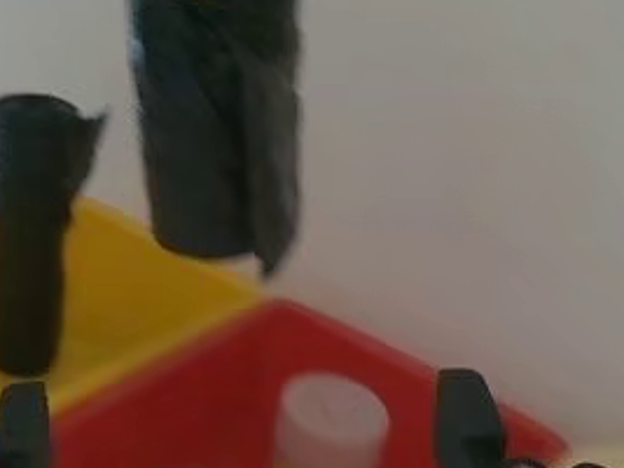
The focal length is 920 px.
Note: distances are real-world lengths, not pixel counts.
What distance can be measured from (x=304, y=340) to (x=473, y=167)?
13.3 cm

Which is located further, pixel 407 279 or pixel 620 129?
pixel 407 279

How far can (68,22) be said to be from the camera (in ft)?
2.12

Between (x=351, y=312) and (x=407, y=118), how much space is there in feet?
0.43

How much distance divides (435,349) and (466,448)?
1.324ft

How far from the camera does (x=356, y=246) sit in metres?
0.57

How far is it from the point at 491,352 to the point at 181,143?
334 millimetres

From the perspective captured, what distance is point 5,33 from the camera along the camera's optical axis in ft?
2.23

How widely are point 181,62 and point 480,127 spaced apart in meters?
0.29

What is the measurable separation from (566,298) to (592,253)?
30 millimetres

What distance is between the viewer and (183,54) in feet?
0.78

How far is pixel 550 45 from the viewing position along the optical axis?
0.46 metres

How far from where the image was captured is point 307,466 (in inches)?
16.54

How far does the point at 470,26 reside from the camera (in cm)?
48.4

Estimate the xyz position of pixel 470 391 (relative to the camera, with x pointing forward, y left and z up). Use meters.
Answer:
(0.171, -0.028, -0.028)

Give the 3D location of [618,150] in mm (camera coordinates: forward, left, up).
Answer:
(462, -145, 40)

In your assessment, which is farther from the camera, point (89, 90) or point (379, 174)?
point (89, 90)

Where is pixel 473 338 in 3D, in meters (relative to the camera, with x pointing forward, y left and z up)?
(0.545, -0.090, -0.059)

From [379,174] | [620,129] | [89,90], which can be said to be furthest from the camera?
[89,90]

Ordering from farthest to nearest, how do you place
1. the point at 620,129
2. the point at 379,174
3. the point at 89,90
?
the point at 89,90 > the point at 379,174 > the point at 620,129

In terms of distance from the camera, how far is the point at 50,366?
53.8 cm

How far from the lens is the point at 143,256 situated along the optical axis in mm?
575

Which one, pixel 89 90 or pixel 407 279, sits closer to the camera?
pixel 407 279
